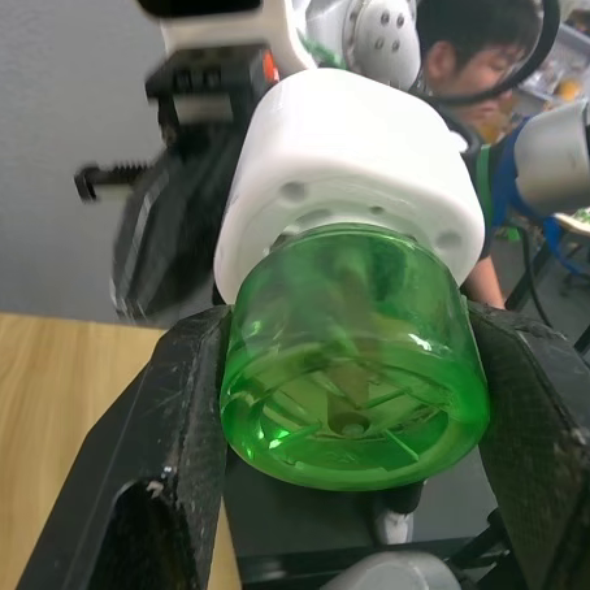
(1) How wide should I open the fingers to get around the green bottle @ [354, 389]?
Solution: ~1.5 in.
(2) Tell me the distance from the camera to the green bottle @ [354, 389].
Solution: ~3.2 in.
